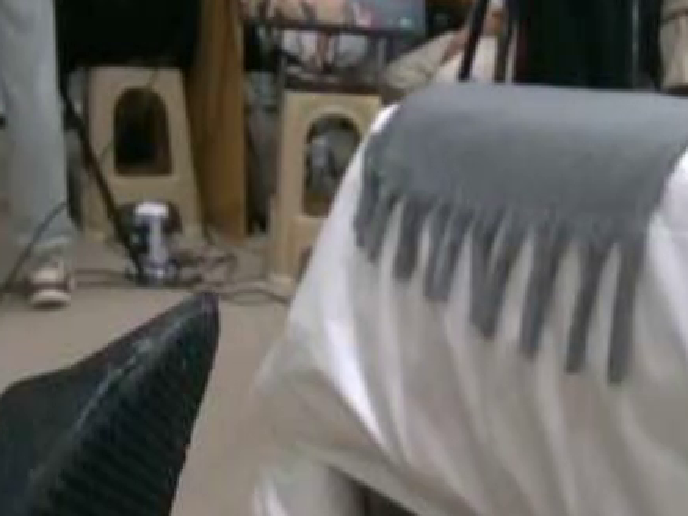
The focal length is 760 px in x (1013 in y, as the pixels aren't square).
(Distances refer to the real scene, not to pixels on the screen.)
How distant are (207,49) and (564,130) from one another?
2.069 meters

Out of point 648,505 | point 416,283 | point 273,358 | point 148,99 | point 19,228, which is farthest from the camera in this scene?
point 148,99

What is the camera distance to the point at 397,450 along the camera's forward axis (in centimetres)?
82.1

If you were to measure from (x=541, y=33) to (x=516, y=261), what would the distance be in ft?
2.647

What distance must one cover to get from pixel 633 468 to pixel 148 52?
87.52 inches

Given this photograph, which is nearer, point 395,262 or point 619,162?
point 619,162

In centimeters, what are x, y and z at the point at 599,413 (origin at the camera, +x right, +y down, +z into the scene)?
(18.8, 8.5, 53.8)

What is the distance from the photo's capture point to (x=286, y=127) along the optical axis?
7.160 feet

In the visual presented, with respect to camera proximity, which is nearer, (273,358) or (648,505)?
(648,505)

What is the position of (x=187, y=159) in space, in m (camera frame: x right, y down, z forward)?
(-0.481, -0.235, 2.611)

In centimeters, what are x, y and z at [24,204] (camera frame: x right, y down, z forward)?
(-76.4, -9.5, 206.9)

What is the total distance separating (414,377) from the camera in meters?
0.784

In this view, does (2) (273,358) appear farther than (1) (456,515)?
Yes

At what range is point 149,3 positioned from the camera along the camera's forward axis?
97.03 inches

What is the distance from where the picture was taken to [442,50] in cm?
257.9

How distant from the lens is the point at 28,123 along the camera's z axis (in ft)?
6.633

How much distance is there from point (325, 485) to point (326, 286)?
0.617ft

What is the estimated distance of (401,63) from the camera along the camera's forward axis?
2.542m

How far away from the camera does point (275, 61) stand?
96.60 inches

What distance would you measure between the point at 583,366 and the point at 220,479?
91.2 cm

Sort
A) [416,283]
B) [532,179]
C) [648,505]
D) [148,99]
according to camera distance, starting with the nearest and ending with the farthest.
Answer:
1. [648,505]
2. [532,179]
3. [416,283]
4. [148,99]

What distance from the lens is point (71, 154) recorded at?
100.16 inches

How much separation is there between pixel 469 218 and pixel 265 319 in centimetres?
136.8
